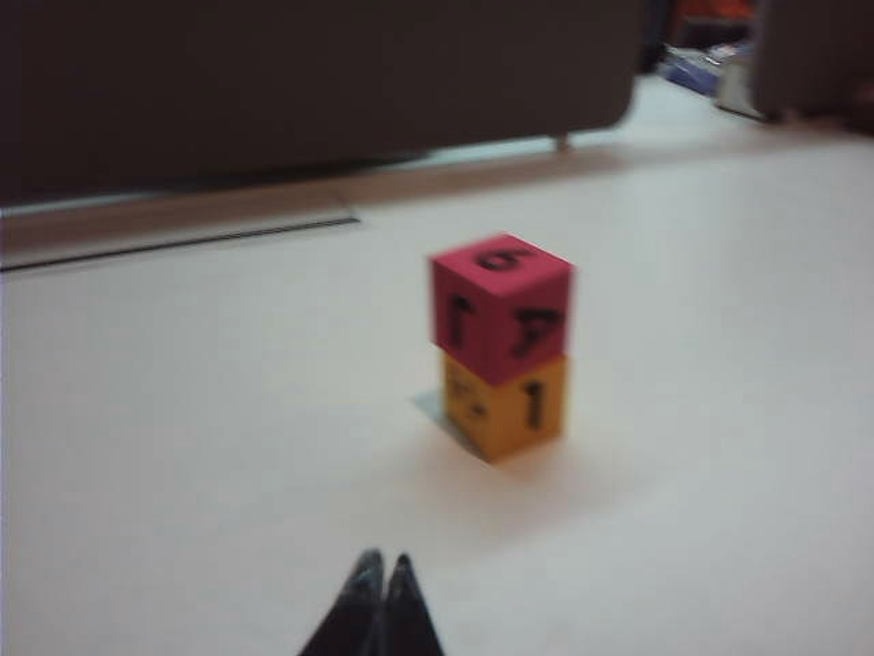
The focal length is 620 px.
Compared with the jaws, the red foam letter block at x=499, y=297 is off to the right.
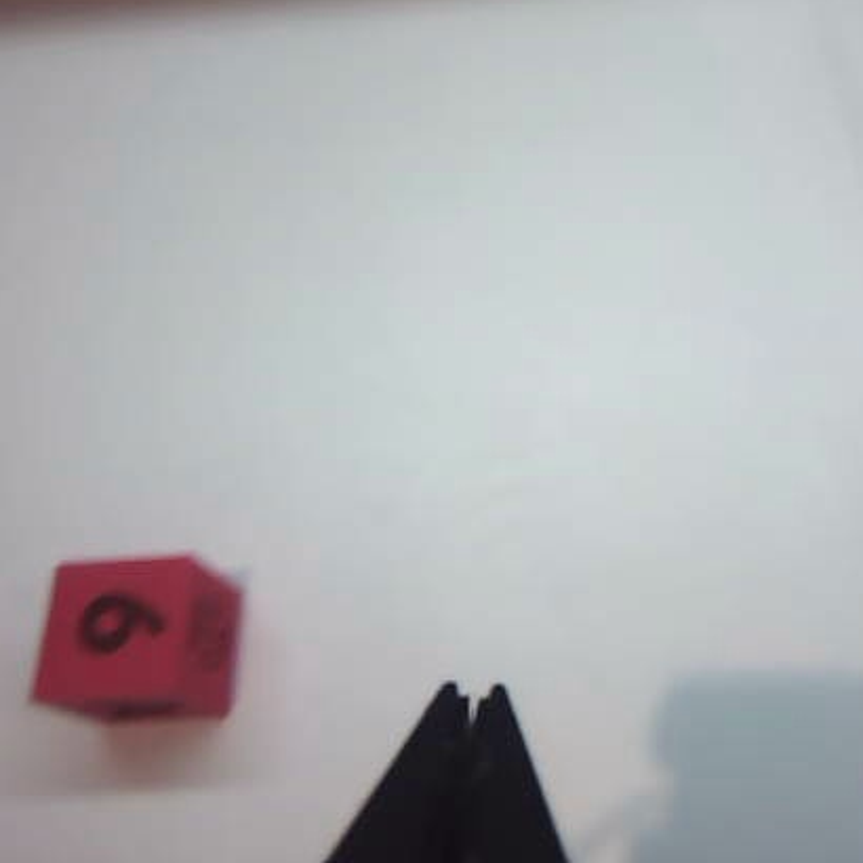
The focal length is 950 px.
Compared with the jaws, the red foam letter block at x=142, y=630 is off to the left.
